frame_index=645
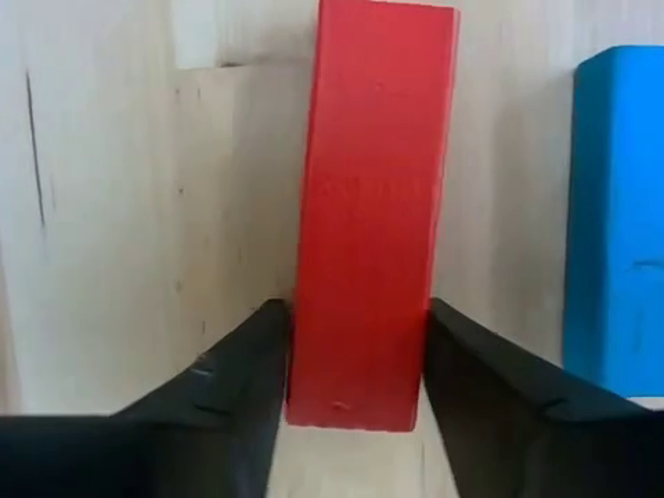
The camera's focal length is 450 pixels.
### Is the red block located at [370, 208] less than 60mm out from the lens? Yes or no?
no

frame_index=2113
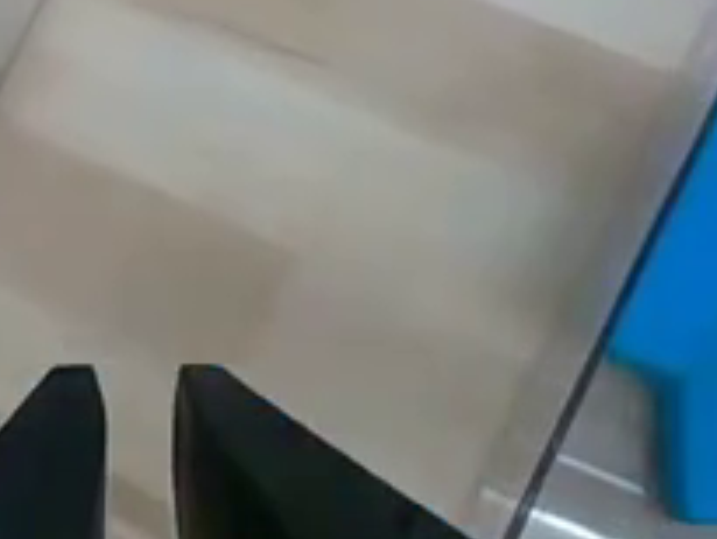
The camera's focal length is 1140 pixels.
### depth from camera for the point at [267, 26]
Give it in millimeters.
322mm

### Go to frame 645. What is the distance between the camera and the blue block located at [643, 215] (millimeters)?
84mm

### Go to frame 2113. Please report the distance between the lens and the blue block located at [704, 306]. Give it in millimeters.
296mm

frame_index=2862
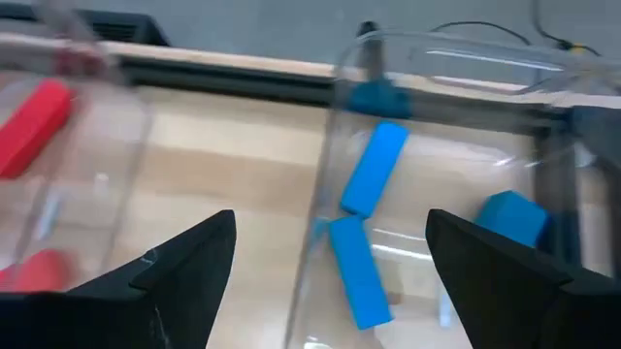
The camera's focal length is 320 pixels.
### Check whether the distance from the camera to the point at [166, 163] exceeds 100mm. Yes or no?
yes

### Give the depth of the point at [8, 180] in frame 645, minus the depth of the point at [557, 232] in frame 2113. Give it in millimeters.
-231mm

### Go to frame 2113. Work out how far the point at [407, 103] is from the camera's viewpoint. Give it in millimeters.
322mm

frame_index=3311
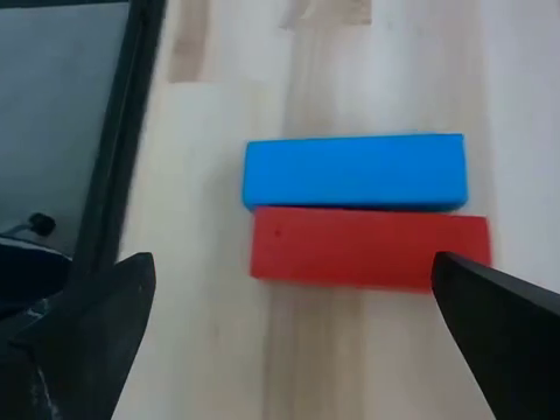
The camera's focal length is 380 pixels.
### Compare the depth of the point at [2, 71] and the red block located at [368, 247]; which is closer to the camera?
the red block located at [368, 247]

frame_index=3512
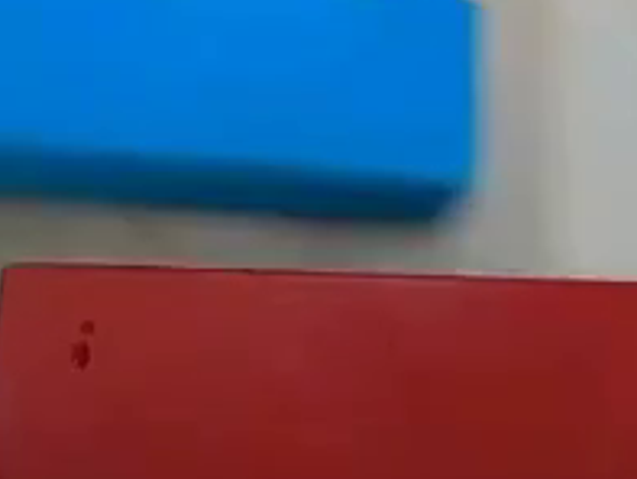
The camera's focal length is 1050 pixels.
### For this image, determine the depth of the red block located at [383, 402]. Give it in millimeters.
95mm

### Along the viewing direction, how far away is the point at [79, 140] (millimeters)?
108mm

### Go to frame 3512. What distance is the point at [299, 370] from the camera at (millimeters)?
96mm

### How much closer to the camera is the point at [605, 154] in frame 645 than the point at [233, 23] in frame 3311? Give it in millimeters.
85mm

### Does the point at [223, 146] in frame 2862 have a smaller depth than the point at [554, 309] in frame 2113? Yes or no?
yes

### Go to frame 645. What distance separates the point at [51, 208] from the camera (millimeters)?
90mm

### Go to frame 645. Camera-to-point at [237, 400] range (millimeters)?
61mm

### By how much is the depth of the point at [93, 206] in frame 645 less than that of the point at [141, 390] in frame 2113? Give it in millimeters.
210mm

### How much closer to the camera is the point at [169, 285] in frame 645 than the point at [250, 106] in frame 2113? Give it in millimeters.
224mm

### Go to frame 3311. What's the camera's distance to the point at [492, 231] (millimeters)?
131mm

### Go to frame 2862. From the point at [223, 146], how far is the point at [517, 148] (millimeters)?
243mm

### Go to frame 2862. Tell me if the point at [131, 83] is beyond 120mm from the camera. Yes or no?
yes

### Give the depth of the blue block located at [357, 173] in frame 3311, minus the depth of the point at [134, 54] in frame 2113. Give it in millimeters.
-188mm

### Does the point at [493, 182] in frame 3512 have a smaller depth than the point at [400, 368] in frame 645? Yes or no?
no

